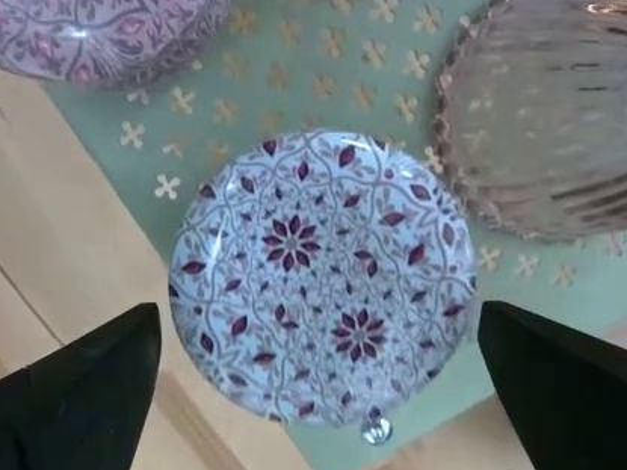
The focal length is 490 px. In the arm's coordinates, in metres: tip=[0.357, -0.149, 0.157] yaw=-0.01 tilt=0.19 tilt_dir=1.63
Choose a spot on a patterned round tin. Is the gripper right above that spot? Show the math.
Patterned round tin: pixel (98, 30)
Going straight down, the gripper lands at: (333, 329)
Error right in the picture ≈ -0.043 m
Error up in the picture ≈ 0.060 m
Picture right, in the arm's axes = (cos(yaw), sin(yaw)) = (cos(-0.01), sin(-0.01)) = (1.000, -0.010)
Picture up, in the arm's axes = (-sin(yaw), cos(yaw)) = (0.010, 1.000)
Move = error right × picture right + error up × picture up = -0.043 × (1.000, -0.010) + 0.060 × (0.010, 1.000) = (-0.042, 0.060) m
New position = tip + move = (0.357, -0.149) + (-0.042, 0.060) = (0.315, -0.089) m
Distance to move = √((-0.042)² + 0.060²) = 0.073 m
Lined up (within 0.02 m)? 0.073 ≥ 0.02, so no
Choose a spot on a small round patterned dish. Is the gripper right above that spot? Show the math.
Small round patterned dish: pixel (324, 269)
Going straight down, the gripper lands at: (333, 329)
Error right in the picture ≈ -0.003 m
Error up in the picture ≈ 0.017 m
Picture right, in the arm's axes = (cos(yaw), sin(yaw)) = (cos(-0.01), sin(-0.01)) = (1.000, -0.010)
Picture up, in the arm's axes = (-sin(yaw), cos(yaw)) = (0.010, 1.000)
Move = error right × picture right + error up × picture up = -0.003 × (1.000, -0.010) + 0.017 × (0.010, 1.000) = (-0.003, 0.017) m
New position = tip + move = (0.357, -0.149) + (-0.003, 0.017) = (0.354, -0.132) m
Distance to move = √((-0.003)² + 0.017²) = 0.017 m
Lined up (within 0.02 m)? 0.017 < 0.02, so yes
